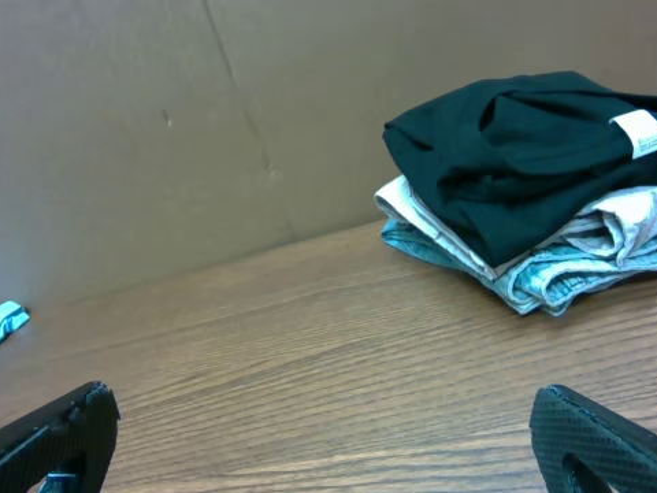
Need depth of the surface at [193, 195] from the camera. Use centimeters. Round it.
~62 centimeters.
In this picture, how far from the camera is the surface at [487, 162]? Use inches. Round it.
~13 inches.
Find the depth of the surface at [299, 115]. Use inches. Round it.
~22 inches.
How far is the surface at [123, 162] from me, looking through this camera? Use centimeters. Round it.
~60 centimeters.
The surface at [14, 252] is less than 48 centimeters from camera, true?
No.
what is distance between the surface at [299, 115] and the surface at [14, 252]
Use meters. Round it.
~0.50 meters.
